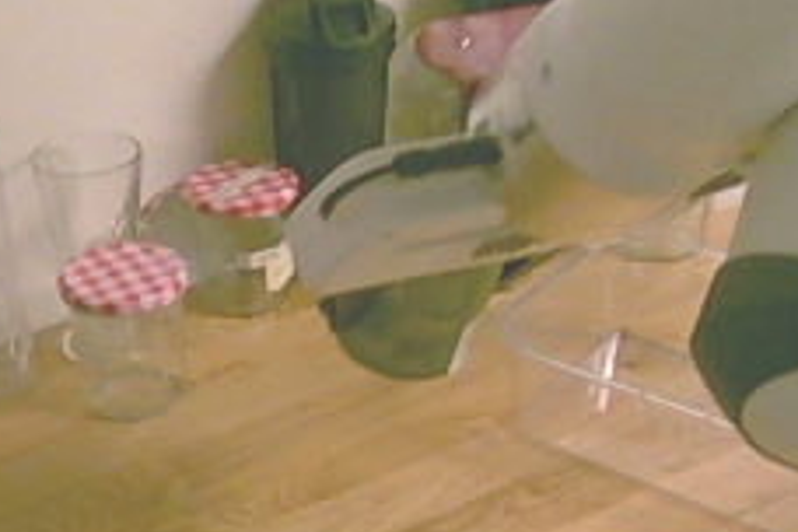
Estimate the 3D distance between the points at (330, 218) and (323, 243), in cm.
1.2
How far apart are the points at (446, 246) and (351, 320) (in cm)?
10.9
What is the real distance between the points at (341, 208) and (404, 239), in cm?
3.4
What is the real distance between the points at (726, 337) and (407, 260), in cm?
17.7
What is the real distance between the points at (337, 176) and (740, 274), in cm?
17.4
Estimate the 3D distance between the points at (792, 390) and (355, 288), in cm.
26.2
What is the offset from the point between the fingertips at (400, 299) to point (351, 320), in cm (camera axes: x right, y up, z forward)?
-2.9, -1.5, -3.4
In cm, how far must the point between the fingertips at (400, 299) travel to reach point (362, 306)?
6.1
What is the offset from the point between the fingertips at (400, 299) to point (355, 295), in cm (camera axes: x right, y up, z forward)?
-3.1, -0.7, -6.6
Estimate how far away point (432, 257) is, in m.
0.607
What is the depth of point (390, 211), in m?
0.547
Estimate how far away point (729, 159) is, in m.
0.516
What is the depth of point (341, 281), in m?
0.601
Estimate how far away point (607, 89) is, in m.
0.478
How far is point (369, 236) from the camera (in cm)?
55.5
